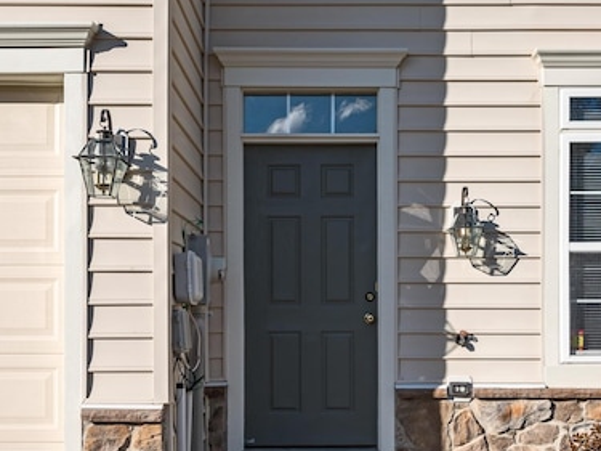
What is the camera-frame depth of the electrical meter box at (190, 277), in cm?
399.2
